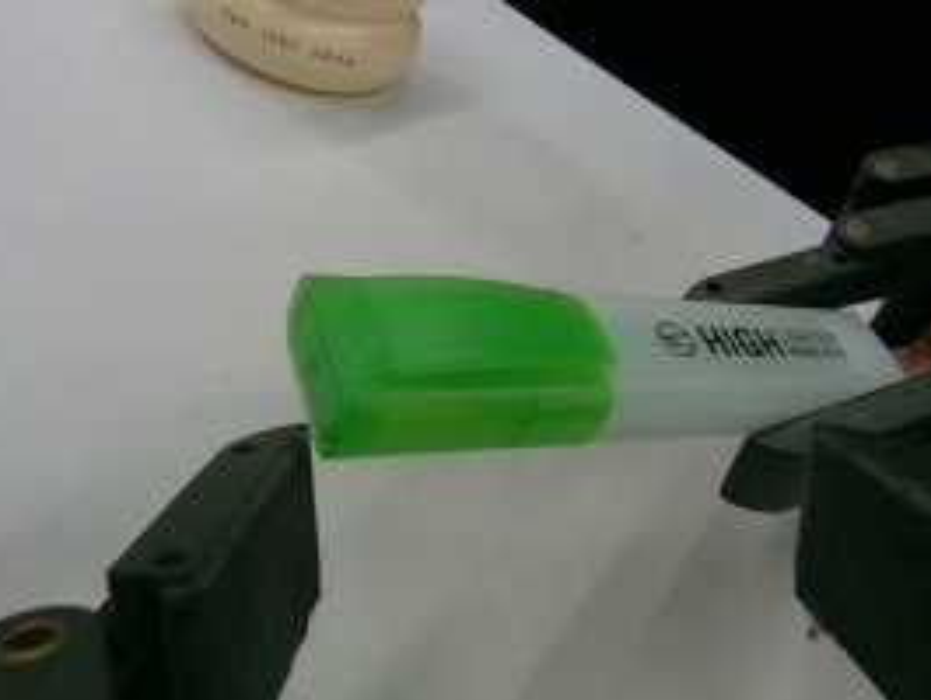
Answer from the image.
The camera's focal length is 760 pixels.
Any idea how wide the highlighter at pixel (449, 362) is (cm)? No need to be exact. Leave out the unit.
2
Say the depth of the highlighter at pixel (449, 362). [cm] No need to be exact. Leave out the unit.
11
